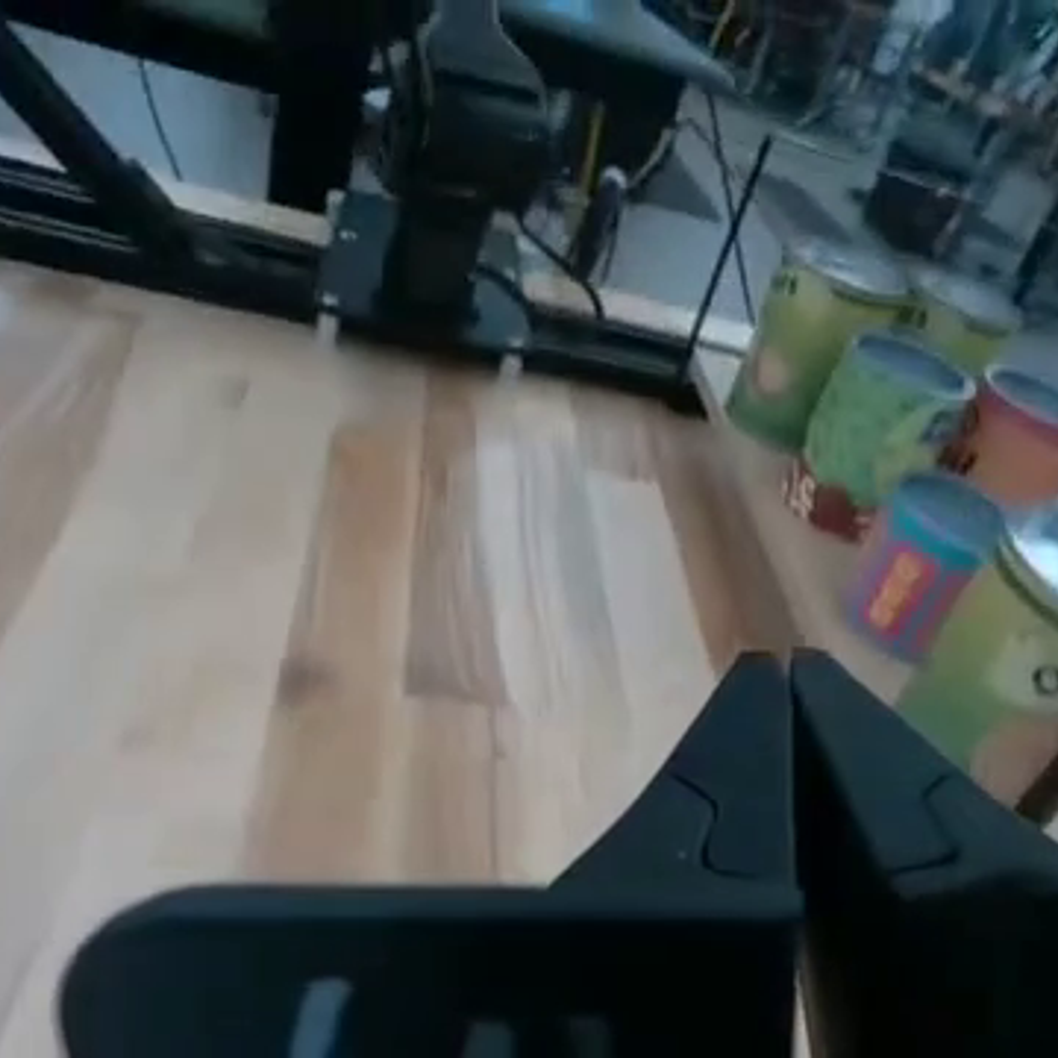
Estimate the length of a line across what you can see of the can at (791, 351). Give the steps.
Real span ~ 11.5 cm
Opposite edges: (736, 424), (868, 252)
Span in the image = sqrt((868 - 736)**2 + (424 - 252)**2) = 217 px
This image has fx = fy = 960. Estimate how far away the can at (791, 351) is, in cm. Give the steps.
Distance = focal length * real span / span in the image = 960 * 11.5 / 217 = 50.9 cm
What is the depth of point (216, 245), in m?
0.538
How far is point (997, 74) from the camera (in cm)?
433.7
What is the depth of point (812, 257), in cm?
48.3
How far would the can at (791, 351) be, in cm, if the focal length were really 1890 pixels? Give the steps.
Distance = focal length * real span / span in the image = 1890 * 11.5 / 217 = 100.2 cm
